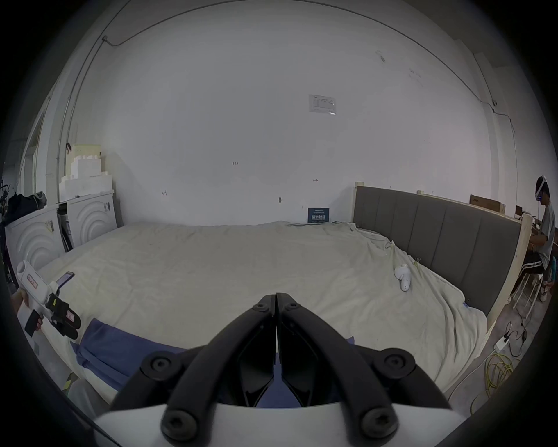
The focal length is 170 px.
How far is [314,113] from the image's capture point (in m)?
1.074

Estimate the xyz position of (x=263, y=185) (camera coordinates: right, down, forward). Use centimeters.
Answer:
(-11.5, -28.7, 120.1)

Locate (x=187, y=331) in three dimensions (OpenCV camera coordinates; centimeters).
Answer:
(-21.8, 25.5, 29.9)

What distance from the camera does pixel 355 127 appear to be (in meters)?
1.112

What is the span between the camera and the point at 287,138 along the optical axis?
44.15 inches

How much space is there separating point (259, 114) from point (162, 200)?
3.453ft

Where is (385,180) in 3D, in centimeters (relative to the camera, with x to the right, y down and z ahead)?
(94.2, -38.3, 124.5)

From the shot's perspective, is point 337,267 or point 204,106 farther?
point 204,106

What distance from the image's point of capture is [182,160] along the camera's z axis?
3.619ft

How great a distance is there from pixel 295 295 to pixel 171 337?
354 millimetres

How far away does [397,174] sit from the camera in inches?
48.59

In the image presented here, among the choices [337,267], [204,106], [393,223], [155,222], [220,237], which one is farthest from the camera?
[155,222]

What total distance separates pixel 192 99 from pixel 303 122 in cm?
93.0

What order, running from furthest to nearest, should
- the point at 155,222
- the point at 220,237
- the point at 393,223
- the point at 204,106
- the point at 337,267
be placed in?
1. the point at 155,222
2. the point at 204,106
3. the point at 220,237
4. the point at 393,223
5. the point at 337,267

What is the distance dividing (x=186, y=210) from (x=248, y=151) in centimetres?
67.9

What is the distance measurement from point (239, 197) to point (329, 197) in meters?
0.692

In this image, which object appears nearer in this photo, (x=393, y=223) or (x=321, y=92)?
(x=393, y=223)

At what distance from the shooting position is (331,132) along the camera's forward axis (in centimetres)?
112.2

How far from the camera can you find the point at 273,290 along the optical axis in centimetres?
47.6

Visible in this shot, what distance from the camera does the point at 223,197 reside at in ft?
3.946

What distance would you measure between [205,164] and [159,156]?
452 mm

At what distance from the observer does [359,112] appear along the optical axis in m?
1.075

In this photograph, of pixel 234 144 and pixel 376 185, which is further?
pixel 376 185
